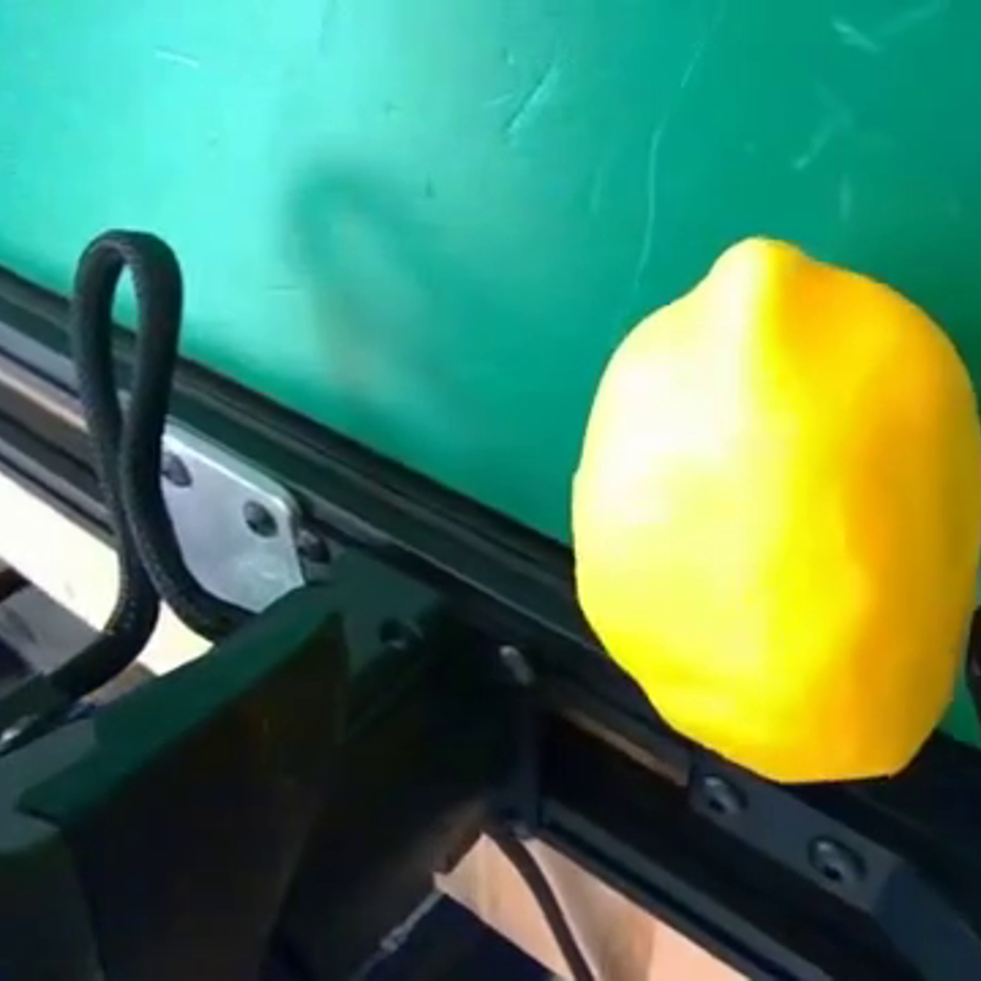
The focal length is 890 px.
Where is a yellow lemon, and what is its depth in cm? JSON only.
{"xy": [780, 489], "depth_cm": 9.4}
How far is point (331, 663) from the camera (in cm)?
10.1
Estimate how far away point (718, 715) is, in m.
0.10
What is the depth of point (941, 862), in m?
0.14
